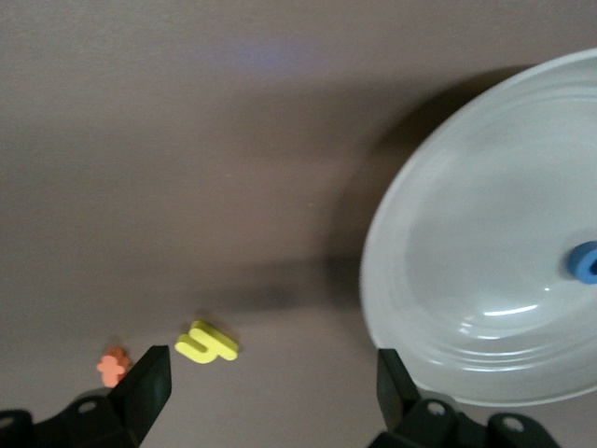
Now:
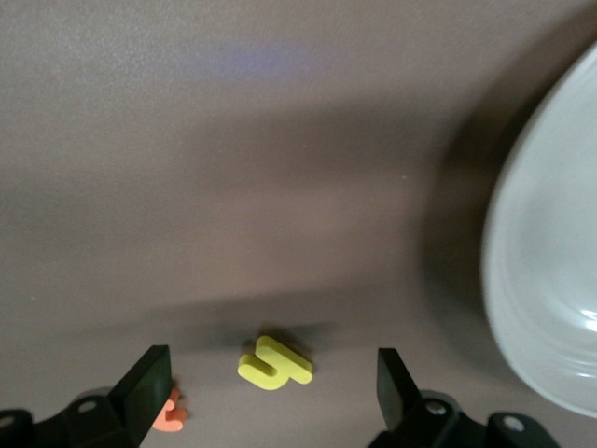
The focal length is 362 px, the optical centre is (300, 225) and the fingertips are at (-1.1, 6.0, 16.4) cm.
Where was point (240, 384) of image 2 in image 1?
[179, 357]
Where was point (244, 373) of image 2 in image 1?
[181, 349]
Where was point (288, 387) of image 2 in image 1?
[216, 362]
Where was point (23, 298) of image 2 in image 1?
out of view
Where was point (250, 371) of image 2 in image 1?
[186, 347]
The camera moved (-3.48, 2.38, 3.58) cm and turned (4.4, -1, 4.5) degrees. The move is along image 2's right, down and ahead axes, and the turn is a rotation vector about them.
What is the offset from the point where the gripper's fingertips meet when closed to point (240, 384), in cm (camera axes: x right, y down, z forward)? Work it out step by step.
Same point in image 1: (179, 357)
Lens distortion: small
With the camera's turn undone = (179, 357) rotated by (-4.4, 1, -4.5) degrees = (194, 398)
Parallax in x = 194 - 240 = -46 px
Pixels from centre = 194 - 300 = -106 px
Depth = (focal length * move right - pixels from centre * move ahead) / parallax = (362 * (-3.48) - (-106) * 3.58) / (-46) = (-1259.76 - (-379.48)) / (-46) = -880.28 / (-46) = 19.1 cm
Right of the camera = (x - centre x) * depth / focal length = (240 - 300) * 19.1 / 362 = -3.2 cm
Down from the camera = (y - centre y) * depth / focal length = (384 - 225) * 19.1 / 362 = 8.4 cm
Offset = (right, down, depth) - fingertips = (-3.2, 8.4, 19.1) - (-1.1, 6.0, 16.4) = (-2.1, 2.4, 2.7) cm
Would the fingertips close on that exact spot? no
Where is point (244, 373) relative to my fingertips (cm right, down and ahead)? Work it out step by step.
Same point in image 1: (181, 349)
Lens distortion: small
With the camera's turn undone = (181, 349) rotated by (-4.4, 1, -4.5) degrees = (196, 389)
Parallax in x = 196 - 244 = -48 px
Pixels from centre = 196 - 300 = -104 px
Depth = (focal length * move right - pixels from centre * move ahead) / parallax = (362 * (-3.48) - (-104) * 3.58) / (-48) = (-1259.76 - (-372.32)) / (-48) = -887.44 / (-48) = 18.5 cm
Right of the camera = (x - centre x) * depth / focal length = (244 - 300) * 18.5 / 362 = -2.9 cm
Down from the camera = (y - centre y) * depth / focal length = (373 - 225) * 18.5 / 362 = 7.6 cm
Offset = (right, down, depth) - fingertips = (-2.9, 7.6, 18.5) - (-1.1, 6.0, 16.4) = (-1.8, 1.6, 2.1) cm
Would the fingertips close on that exact spot? no
